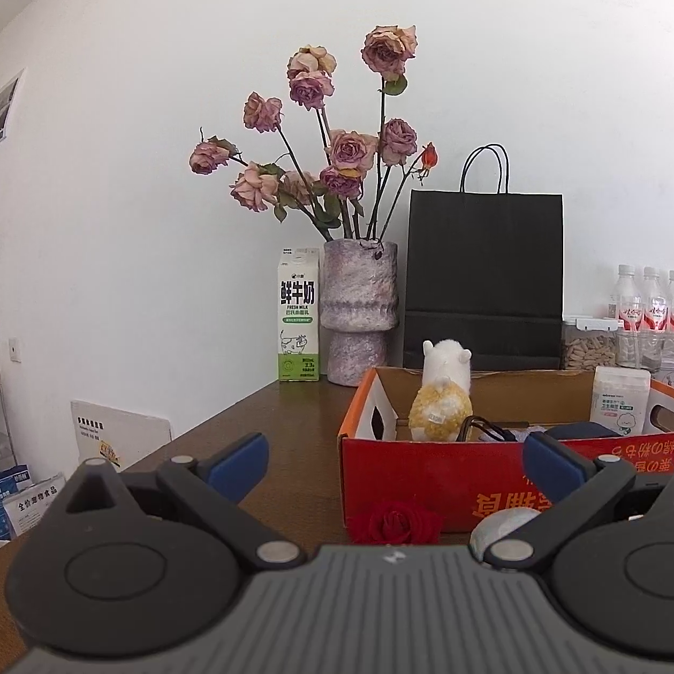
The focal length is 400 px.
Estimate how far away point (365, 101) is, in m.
0.701
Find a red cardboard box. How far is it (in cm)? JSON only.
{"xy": [442, 476], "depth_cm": 23.7}
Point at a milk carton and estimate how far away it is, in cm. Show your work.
Location: (298, 313)
Edges: (277, 314), (319, 314)
Size in the image = 319 - 277 = 42 px
Real size ~ 7.3 cm
Depth = focal length * real size / size in the image = 400 * 7.3 / 42 = 69.5 cm
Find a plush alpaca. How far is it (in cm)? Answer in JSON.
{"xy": [442, 401], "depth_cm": 32.5}
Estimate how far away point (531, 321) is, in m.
0.601
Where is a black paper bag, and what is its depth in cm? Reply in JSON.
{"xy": [485, 281], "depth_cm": 60.9}
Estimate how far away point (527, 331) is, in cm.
60.4
